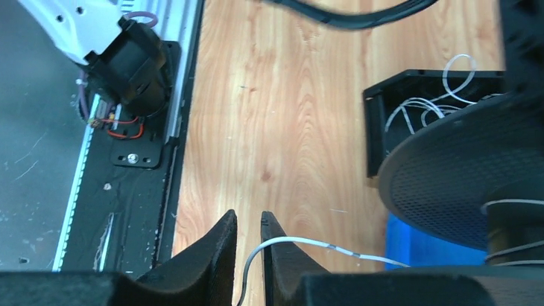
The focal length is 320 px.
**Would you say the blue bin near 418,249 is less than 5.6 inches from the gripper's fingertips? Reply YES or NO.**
NO

